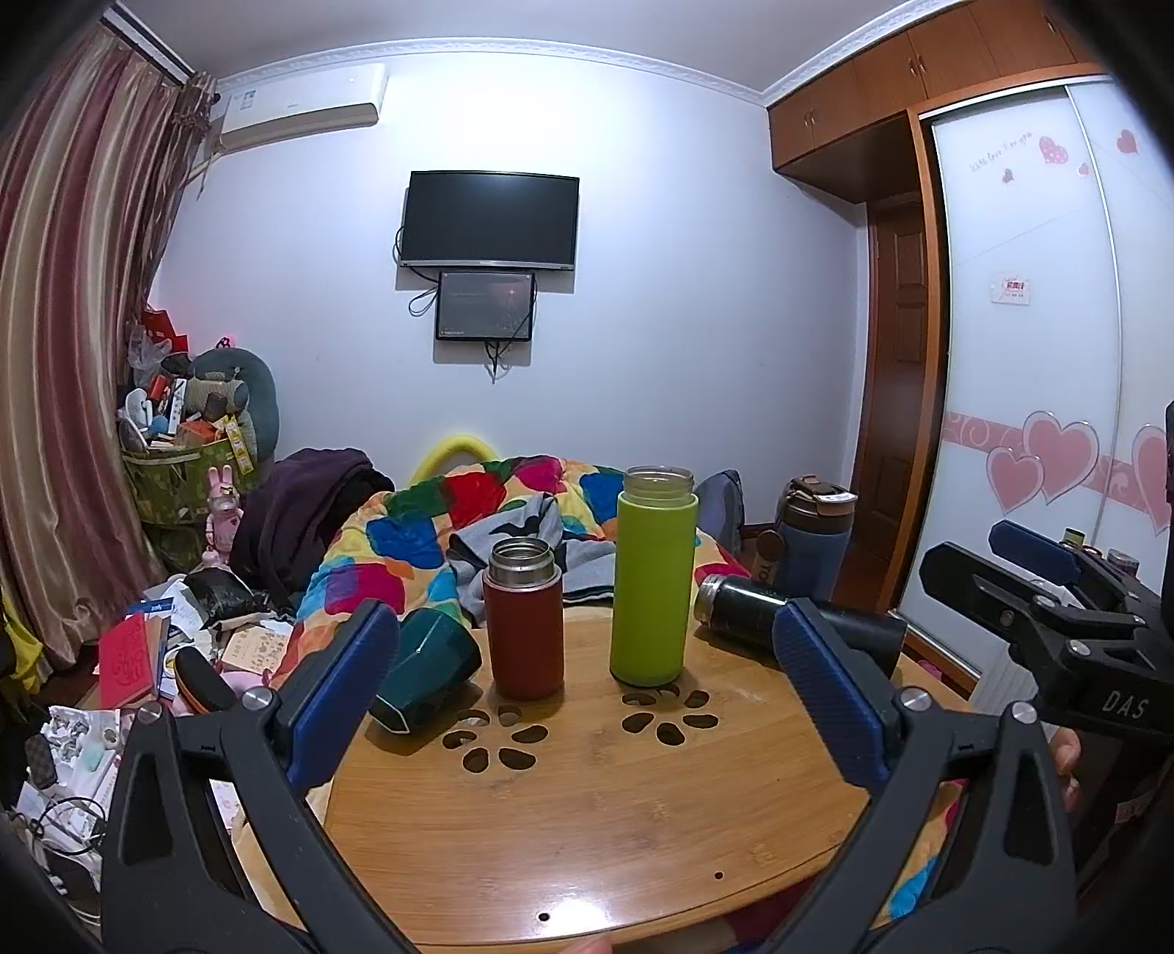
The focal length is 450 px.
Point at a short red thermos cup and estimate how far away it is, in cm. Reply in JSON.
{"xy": [523, 621], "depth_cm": 31.6}
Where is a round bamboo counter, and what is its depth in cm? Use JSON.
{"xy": [588, 808], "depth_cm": 23.0}
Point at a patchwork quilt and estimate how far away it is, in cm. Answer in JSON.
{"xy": [410, 541], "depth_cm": 86.2}
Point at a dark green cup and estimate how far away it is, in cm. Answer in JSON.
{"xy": [426, 672], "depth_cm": 29.0}
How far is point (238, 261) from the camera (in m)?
1.449
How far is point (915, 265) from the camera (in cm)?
176.9
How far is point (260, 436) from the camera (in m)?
1.515
